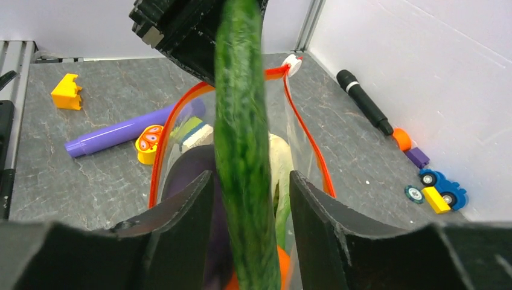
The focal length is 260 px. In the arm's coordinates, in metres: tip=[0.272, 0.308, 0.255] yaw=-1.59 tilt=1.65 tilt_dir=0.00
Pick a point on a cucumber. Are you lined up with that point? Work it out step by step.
Cucumber: pixel (244, 145)
Spot straight below the gripper: (251, 175)
Offset right in the image ≈ -0.010 m
Offset up in the image ≈ -0.004 m
Image right, in the arm's axes = (cos(yaw), sin(yaw)) = (cos(-1.59), sin(-1.59)) = (-0.019, -1.000)
Image up, in the arm's axes = (-sin(yaw), cos(yaw)) = (1.000, -0.019)
Move = offset right × image right + offset up × image up = -0.010 × (-0.019, -1.000) + (-0.004) × (1.000, -0.019) = (-0.004, 0.010) m
Goal = tip + move = (0.272, 0.308) + (-0.004, 0.010) = (0.268, 0.318) m
Length of the move = √((-0.004)² + 0.010²) = 0.011 m
Lined up (within 0.02 m)? 0.011 < 0.02, so yes
